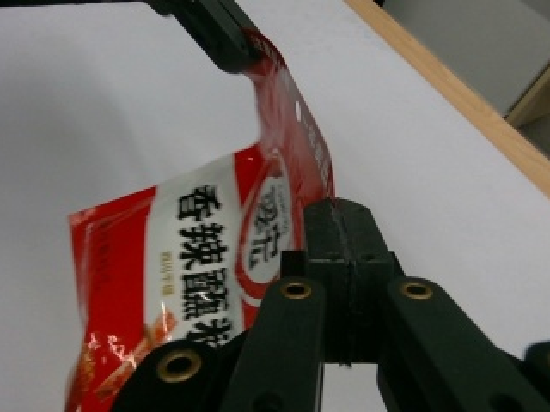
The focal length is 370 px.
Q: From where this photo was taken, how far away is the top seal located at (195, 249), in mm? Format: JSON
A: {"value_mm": 213}
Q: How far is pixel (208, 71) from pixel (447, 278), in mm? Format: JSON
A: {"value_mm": 304}
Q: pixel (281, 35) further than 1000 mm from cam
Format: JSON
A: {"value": false}
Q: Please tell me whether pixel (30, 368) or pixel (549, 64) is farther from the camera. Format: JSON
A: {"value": "pixel (549, 64)"}
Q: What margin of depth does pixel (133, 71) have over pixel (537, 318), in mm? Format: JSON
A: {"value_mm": 93}
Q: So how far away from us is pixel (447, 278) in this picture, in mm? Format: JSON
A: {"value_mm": 289}
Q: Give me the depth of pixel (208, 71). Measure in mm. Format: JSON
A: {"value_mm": 391}
